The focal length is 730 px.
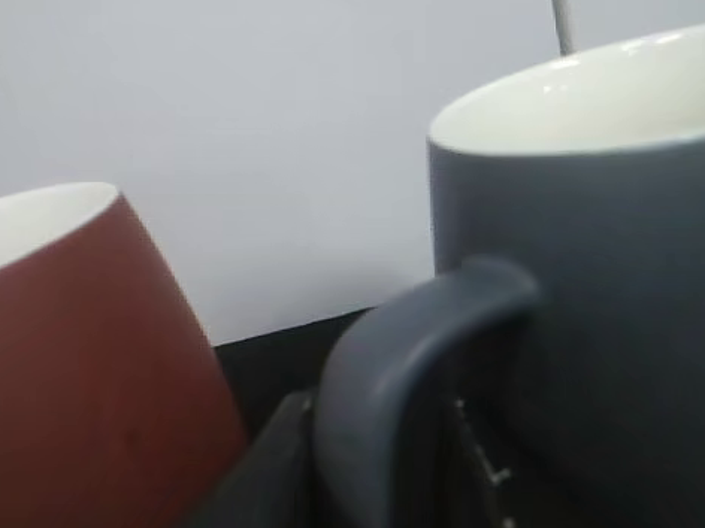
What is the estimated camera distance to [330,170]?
0.266 meters

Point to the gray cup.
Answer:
[665, 322]

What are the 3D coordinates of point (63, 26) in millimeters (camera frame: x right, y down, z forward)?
(-97, -80, 250)

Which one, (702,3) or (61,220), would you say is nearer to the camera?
(61,220)

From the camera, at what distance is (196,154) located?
0.867 feet

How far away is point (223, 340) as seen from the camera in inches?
11.24

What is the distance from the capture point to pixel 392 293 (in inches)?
10.96

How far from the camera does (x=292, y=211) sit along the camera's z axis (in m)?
0.271

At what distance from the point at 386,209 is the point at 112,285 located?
0.487 ft

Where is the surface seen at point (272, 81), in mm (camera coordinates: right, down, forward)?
(-28, -64, 256)

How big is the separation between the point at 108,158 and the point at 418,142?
0.365ft

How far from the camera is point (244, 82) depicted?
0.256 m

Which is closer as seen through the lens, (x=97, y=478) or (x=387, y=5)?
(x=97, y=478)

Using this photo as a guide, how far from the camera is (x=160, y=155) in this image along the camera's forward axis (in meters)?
0.264

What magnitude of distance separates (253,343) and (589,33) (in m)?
0.163

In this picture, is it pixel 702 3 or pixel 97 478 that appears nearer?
pixel 97 478

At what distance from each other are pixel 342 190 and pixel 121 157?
0.261 feet

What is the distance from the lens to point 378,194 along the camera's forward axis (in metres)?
0.269
